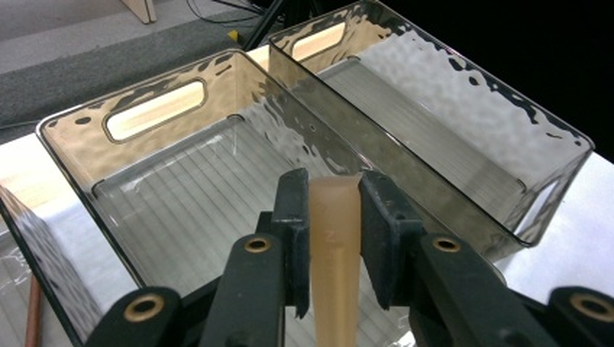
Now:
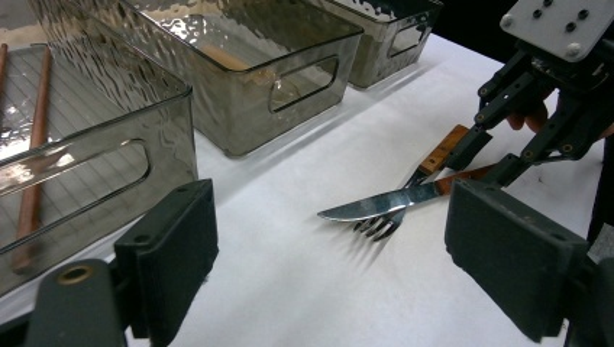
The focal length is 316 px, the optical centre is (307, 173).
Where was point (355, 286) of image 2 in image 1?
out of view
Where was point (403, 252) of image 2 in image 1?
out of view
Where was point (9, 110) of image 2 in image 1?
out of view
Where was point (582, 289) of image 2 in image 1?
on the gripper
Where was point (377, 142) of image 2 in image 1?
out of view
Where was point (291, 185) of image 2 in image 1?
out of view
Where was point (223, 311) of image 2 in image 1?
out of view
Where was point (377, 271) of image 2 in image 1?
out of view
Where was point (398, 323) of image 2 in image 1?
out of view
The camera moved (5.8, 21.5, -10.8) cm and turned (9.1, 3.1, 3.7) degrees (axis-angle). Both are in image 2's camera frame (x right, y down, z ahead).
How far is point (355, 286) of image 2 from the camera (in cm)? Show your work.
Match in image 1: out of view, so can't triangulate
Depth ≈ 19.1 cm
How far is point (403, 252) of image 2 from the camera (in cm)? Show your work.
Match in image 1: out of view, so can't triangulate
Depth ≈ 21.4 cm
